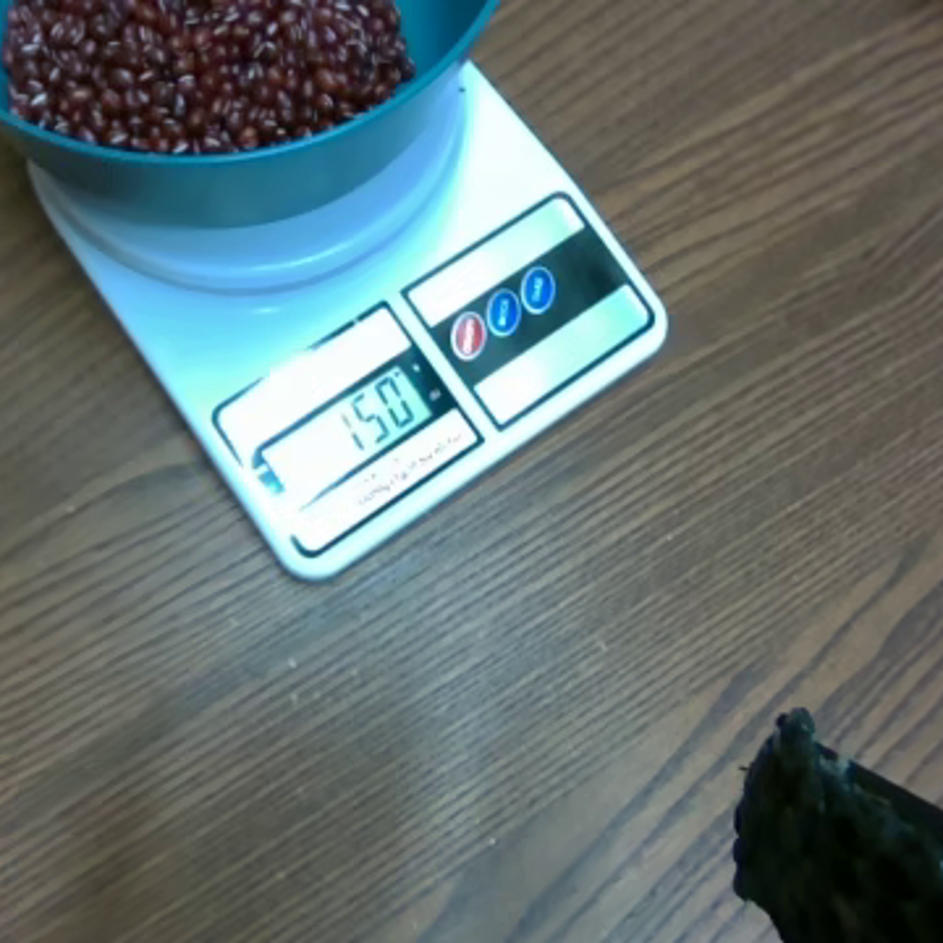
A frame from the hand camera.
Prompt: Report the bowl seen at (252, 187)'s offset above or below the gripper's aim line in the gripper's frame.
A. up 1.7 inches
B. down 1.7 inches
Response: A

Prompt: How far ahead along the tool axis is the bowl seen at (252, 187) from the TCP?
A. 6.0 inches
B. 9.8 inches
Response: A

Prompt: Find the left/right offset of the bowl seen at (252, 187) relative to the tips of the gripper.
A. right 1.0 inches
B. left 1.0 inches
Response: B

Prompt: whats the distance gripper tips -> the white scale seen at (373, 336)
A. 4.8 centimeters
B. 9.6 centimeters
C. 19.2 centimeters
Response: C

